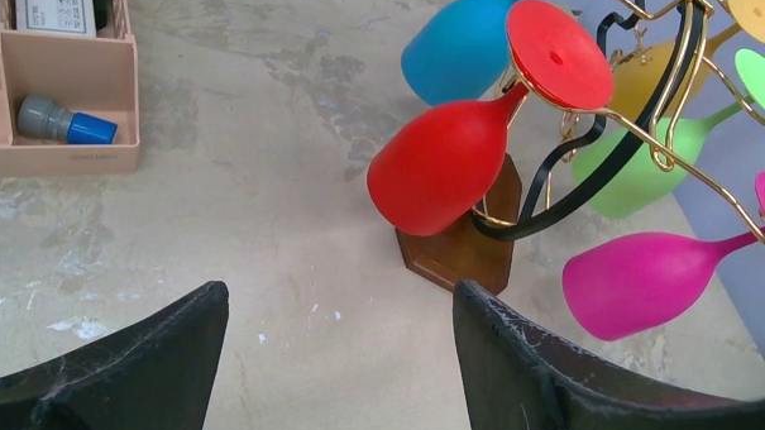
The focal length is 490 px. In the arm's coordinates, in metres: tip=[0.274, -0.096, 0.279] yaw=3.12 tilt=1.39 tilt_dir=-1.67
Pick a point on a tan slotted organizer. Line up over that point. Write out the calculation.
Tan slotted organizer: pixel (89, 75)
Spot straight below the gripper: (200, 414)
Gap right in the image ≈ -0.131 m
Gap up in the image ≈ 0.226 m
Image right, in the arm's axes = (cos(yaw), sin(yaw)) = (cos(3.12), sin(3.12)) = (-1.000, 0.022)
Image up, in the arm's axes = (-sin(yaw), cos(yaw)) = (-0.022, -1.000)
Move = gap right × image right + gap up × image up = -0.131 × (-1.000, 0.022) + 0.226 × (-0.022, -1.000) = (0.126, -0.229) m
Goal = tip + move = (0.274, -0.096) + (0.126, -0.229) = (0.400, -0.325) m
Length of the move = √(0.126² + (-0.229)²) = 0.261 m
Lined up to begin with (within 0.02 m)? 0.261 ≥ 0.02, so no
